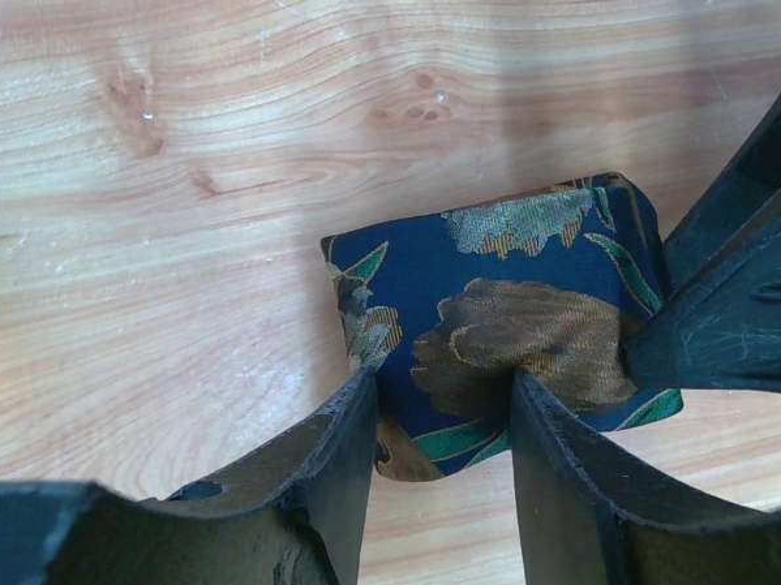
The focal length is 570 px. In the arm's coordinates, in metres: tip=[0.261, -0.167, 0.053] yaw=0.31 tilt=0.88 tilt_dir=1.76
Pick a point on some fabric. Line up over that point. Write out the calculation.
Fabric: at (486, 289)
Spot straight below the gripper: (444, 383)
Error right in the image ≈ 0.008 m
Error up in the image ≈ 0.025 m
Image right, in the arm's axes = (cos(yaw), sin(yaw)) = (cos(0.31), sin(0.31)) = (0.952, 0.305)
Image up, in the arm's axes = (-sin(yaw), cos(yaw)) = (-0.305, 0.952)
Move = error right × image right + error up × image up = 0.008 × (0.952, 0.305) + 0.025 × (-0.305, 0.952) = (0.000, 0.026) m
Target = tip + move = (0.261, -0.167) + (0.000, 0.026) = (0.261, -0.141) m
Distance to move = √(0.000² + 0.026²) = 0.026 m
Lined up before moving (within 0.02 m)? 0.026 ≥ 0.02, so no
